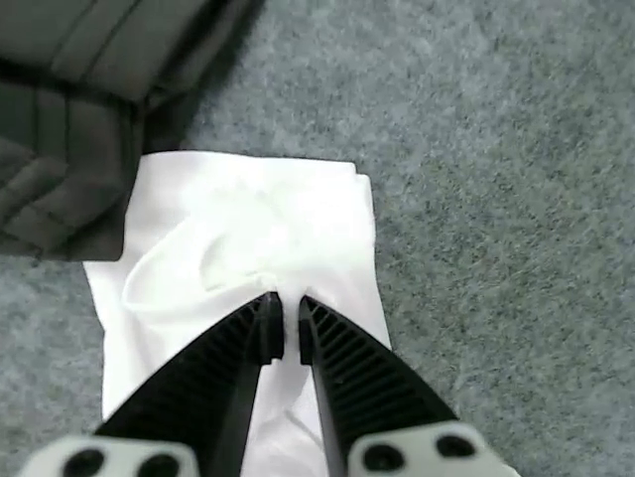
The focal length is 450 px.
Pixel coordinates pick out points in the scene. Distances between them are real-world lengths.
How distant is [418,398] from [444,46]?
102mm

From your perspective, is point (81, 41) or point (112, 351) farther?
point (112, 351)

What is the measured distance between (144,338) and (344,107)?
94mm

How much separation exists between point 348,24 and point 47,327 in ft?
0.429

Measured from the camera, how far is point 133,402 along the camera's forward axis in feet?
0.279

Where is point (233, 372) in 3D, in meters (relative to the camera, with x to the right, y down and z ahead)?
(-0.016, 0.030, 0.098)

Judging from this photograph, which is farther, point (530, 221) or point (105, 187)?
point (530, 221)

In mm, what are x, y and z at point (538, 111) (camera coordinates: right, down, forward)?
(72, -37, 140)

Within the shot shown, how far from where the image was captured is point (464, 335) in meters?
0.153

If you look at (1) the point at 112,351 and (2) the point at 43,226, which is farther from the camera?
(1) the point at 112,351

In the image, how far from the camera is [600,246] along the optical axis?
0.148 metres

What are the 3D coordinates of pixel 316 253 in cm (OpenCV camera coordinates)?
(0.3, 0.6, 13.7)

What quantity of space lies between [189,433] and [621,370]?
157 millimetres

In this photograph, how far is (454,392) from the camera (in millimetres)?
158

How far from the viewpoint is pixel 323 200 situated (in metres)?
0.136

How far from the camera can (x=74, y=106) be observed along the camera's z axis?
4.38 inches

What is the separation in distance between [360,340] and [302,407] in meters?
0.054

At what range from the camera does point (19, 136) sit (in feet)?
0.334

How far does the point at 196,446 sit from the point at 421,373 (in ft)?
0.323

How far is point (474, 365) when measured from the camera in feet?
0.511

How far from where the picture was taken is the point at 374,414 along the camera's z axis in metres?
0.083
